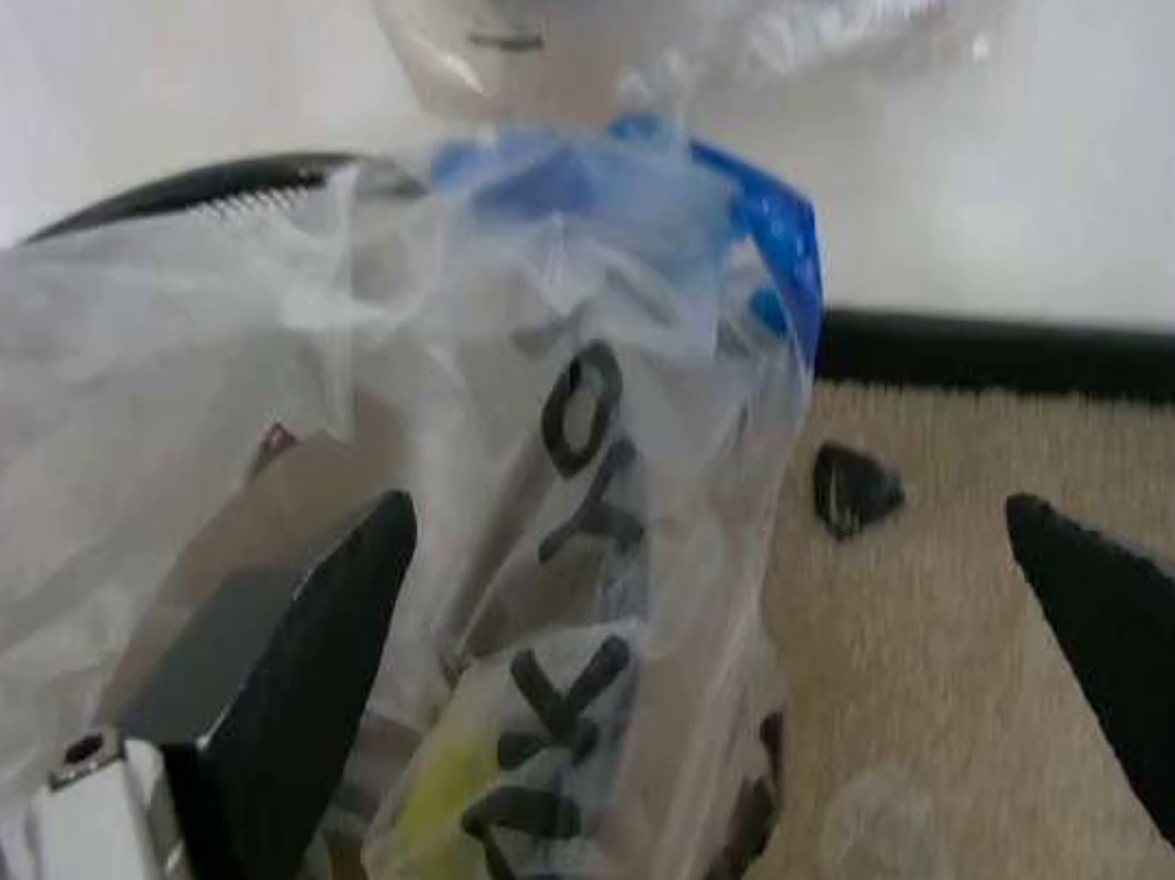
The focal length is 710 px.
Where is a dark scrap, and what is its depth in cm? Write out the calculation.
Pixel: (852, 490)
Edges: (813, 505), (882, 464)
Apparent span = √((882 − 813)² + (505 − 464)²) = 80 px
Physical span ≈ 5.3 cm
Depth = focal length × physical span / apparent span = 710 × 5.3 / 80 = 47.0 cm
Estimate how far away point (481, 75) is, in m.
0.35
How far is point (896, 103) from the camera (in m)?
0.38
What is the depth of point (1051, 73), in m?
0.36
